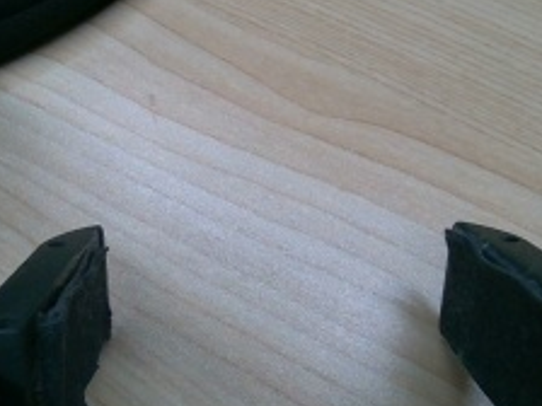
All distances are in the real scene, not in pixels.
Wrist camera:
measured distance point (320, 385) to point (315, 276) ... 0.023 m
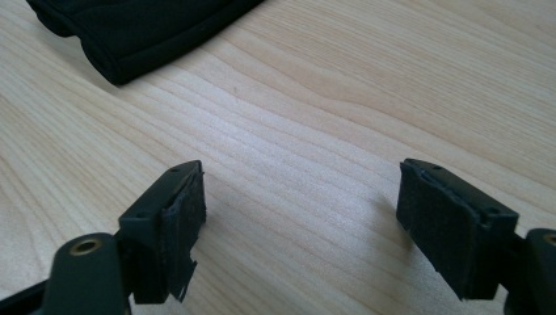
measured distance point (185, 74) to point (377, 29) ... 0.108 m
